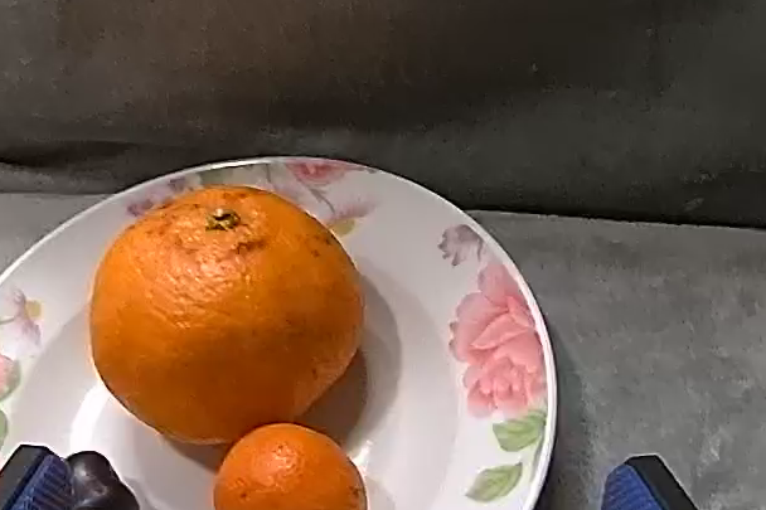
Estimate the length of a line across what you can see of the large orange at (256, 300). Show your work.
Physical size ≈ 7.2 cm
Opposite edges: (93, 357), (353, 267)
Apparent size = sqrt((353 - 93)^2 + (357 - 267)^2) = 275 px
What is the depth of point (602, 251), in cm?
24.5
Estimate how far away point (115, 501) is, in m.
0.188
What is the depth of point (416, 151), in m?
0.262
